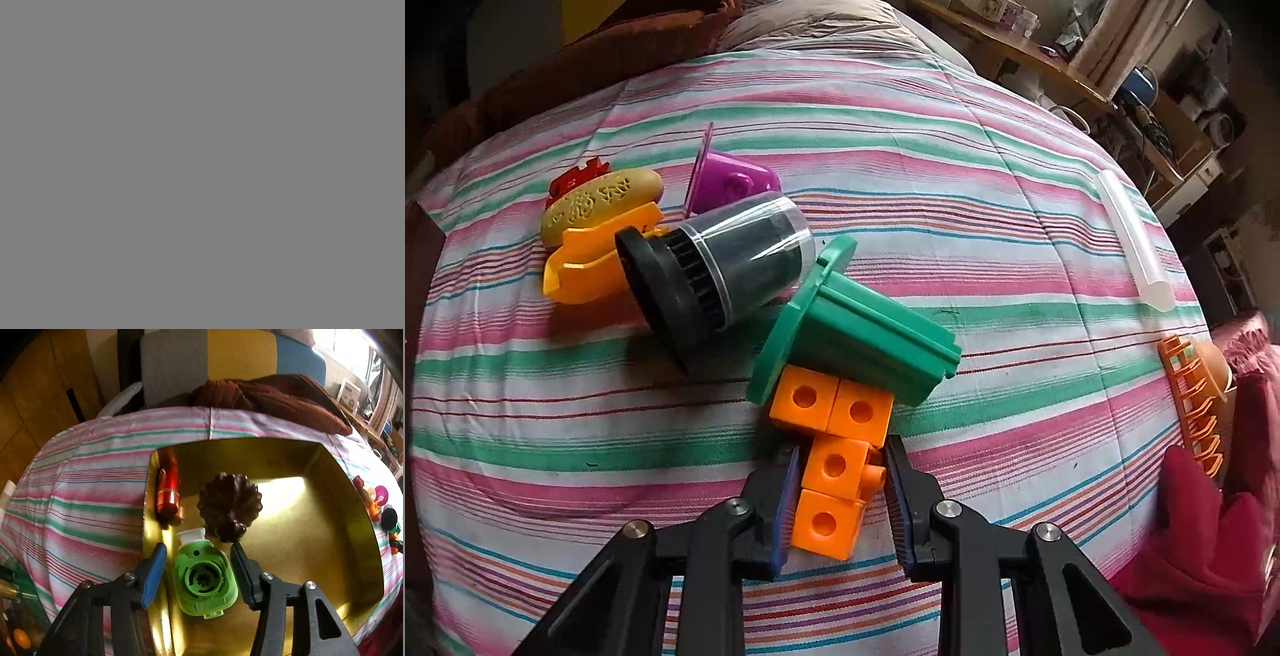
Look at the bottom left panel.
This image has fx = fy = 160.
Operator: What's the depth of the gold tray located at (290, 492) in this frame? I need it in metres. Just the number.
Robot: 0.200
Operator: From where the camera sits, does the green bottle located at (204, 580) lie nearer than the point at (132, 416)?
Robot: yes
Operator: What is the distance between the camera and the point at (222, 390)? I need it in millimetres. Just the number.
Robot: 302
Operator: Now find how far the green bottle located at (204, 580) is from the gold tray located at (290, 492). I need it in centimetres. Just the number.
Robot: 17.8
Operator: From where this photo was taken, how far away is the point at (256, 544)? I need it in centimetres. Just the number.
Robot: 16.7
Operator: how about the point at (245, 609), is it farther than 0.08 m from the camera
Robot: yes
